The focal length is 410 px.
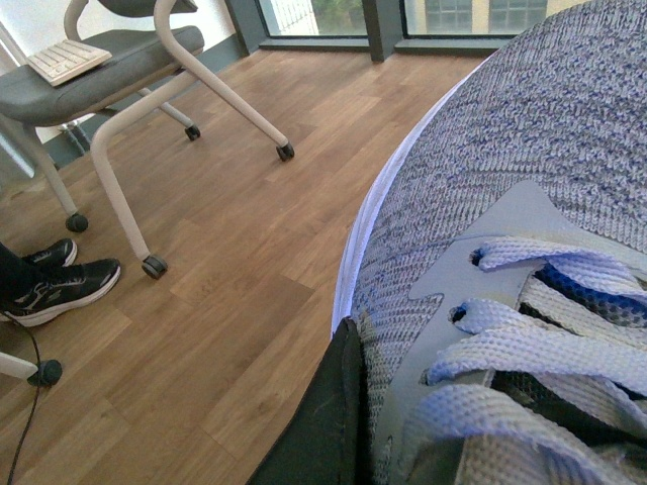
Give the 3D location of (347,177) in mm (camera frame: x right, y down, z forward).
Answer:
(69, -200, 1137)

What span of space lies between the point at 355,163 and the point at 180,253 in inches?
21.71

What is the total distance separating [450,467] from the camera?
6.0cm

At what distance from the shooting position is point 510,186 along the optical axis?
0.297ft

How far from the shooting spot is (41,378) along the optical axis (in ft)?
2.753

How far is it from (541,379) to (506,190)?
0.043 meters

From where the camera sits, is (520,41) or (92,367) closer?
(520,41)

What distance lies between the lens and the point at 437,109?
0.132 metres

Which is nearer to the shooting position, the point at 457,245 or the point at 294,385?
the point at 457,245

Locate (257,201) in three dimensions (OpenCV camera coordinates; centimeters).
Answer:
(-18.9, -13.5, 116.4)

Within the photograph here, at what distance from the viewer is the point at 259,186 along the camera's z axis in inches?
48.16

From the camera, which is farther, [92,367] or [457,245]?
[92,367]

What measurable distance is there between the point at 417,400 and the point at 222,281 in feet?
3.007

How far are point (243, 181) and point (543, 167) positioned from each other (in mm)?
1235

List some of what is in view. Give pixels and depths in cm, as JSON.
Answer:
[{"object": "keyboard", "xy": [70, 61], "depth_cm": 85.3}, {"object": "grey sneaker", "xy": [525, 181], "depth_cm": 9.0}, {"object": "wheeled chair", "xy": [151, 72], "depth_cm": 86.8}]

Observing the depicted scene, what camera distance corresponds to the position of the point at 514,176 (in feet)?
0.303

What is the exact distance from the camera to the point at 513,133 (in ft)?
0.333

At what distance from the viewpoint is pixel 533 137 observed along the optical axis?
9.8 centimetres
